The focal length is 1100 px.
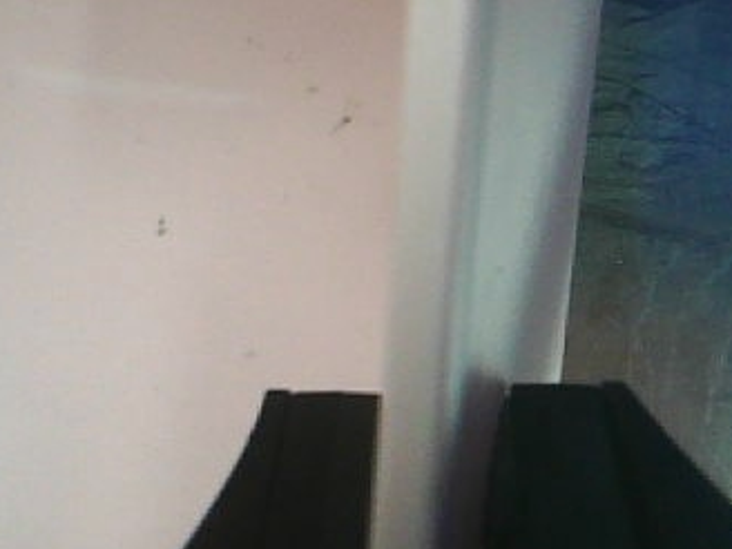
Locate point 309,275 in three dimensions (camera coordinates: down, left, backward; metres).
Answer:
(0.000, 0.009, -0.187)

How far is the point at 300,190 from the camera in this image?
186mm

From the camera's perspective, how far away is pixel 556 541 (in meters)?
0.084

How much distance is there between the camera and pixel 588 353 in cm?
32.3

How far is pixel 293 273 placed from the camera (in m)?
0.187

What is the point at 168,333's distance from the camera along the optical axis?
0.638 ft

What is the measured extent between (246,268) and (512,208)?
0.083 m

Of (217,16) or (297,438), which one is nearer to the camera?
(297,438)

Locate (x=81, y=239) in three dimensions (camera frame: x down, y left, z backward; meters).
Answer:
(-0.006, 0.050, -0.198)

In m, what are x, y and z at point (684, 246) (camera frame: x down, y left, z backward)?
(-0.008, -0.094, -0.321)

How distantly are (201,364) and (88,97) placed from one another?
0.167ft

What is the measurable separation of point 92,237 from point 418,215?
0.120 metres

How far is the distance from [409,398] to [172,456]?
0.116m

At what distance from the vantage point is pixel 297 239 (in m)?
0.186

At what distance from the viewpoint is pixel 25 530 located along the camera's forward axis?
201 millimetres

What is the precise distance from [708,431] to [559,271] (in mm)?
167

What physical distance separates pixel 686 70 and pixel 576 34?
192 millimetres

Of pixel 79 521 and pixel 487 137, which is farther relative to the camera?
pixel 79 521

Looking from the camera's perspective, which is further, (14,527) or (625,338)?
(625,338)

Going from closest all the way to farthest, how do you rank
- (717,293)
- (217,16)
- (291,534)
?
(291,534) < (217,16) < (717,293)

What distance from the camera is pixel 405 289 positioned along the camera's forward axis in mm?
89

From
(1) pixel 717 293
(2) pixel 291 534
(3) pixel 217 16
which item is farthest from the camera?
(1) pixel 717 293

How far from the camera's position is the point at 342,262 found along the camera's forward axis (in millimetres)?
185
